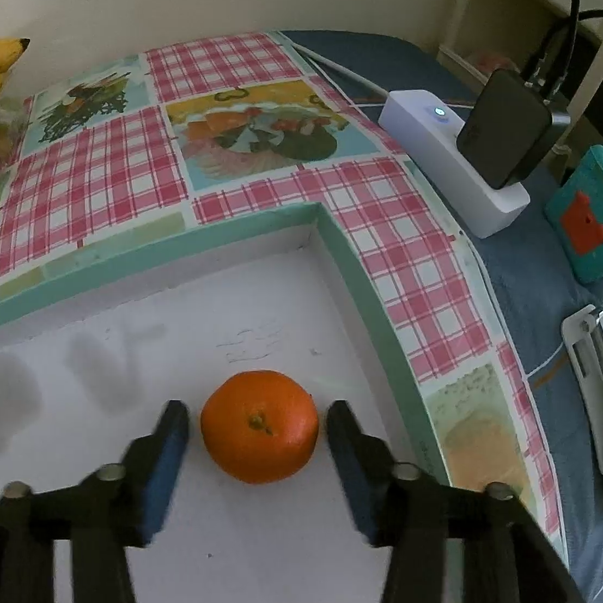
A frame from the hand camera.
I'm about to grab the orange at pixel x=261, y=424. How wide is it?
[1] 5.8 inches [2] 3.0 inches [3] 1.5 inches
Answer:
3
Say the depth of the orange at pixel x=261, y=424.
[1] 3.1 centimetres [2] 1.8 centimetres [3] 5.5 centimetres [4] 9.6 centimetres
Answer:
4
